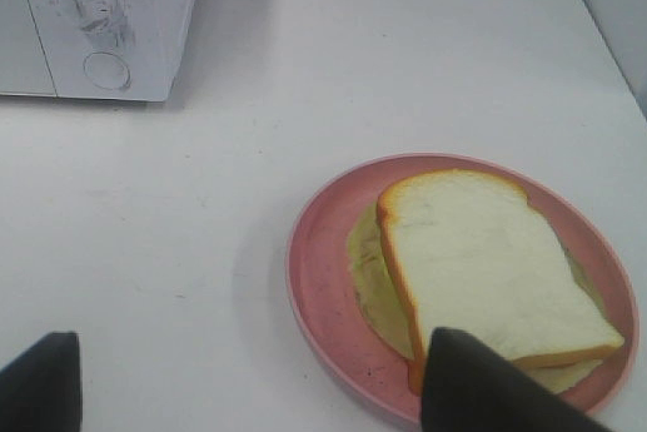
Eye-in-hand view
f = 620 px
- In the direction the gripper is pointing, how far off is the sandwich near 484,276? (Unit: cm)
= 22.3
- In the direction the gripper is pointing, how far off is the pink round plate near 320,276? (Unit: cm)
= 27.1
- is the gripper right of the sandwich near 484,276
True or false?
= False
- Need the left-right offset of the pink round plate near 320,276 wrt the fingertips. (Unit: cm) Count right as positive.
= 5.1
